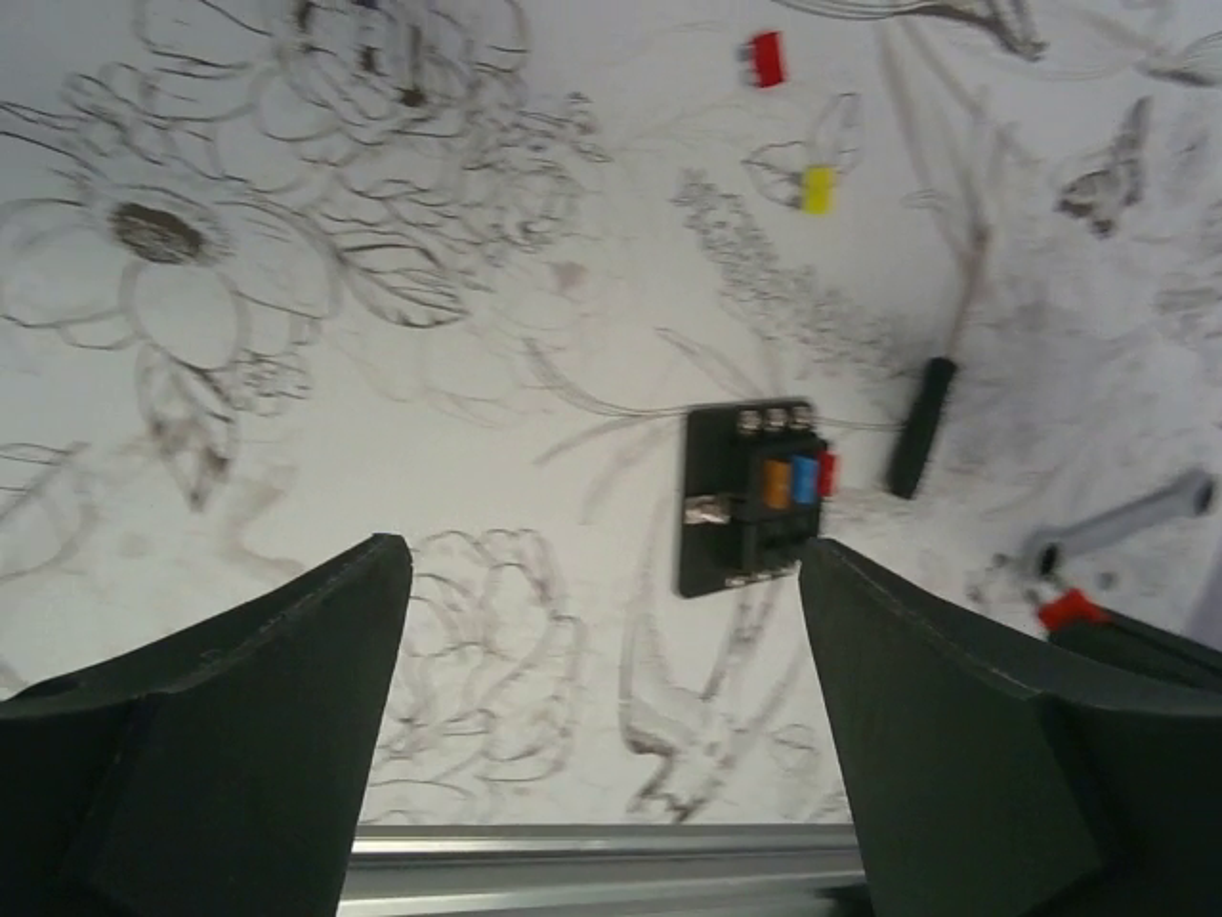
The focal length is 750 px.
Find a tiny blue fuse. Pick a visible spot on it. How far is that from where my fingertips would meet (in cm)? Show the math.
Where the fingertips would meet: at (580, 551), depth ≈ 15.0 cm
Tiny blue fuse: at (804, 478), depth ≈ 31.9 cm
Forward = object depth - fingertip depth = 31.9 - 15.0 = 16.9 cm
Right of the fingertips ≈ 8.8 cm
Down from the fingertips ≈ -1.1 cm
Straight-line distance = √(forward² + right² + down²) = √(16.9² + 8.8² + (-1.1)²) = 19.1 cm
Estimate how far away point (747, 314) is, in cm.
32.0
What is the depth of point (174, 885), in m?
0.074
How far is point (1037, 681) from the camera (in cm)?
7.5
